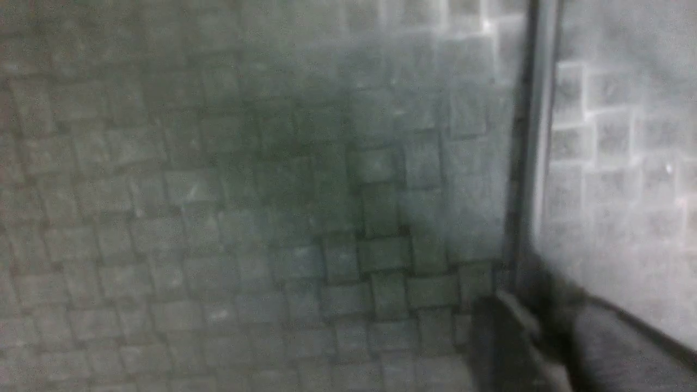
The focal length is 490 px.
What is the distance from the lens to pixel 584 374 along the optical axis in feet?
0.346

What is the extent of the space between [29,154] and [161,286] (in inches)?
1.53

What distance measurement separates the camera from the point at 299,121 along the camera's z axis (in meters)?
0.102

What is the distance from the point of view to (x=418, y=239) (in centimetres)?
10.9

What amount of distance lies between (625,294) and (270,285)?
7.9cm

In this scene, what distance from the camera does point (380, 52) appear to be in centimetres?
9.8

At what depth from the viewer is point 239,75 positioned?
0.100 meters

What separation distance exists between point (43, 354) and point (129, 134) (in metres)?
0.059

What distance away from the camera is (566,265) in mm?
110

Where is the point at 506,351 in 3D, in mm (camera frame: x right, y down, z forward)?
(27, 26, 89)

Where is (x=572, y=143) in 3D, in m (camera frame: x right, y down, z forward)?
(0.044, -0.013, 0.102)

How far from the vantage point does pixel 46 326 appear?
4.53 inches

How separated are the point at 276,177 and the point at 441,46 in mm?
43

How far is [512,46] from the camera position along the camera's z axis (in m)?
0.098

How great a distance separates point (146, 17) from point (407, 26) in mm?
51

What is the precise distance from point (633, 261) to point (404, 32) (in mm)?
70

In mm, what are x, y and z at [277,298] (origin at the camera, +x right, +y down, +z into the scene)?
(-18, 21, 112)

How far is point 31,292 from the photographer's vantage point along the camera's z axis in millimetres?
113
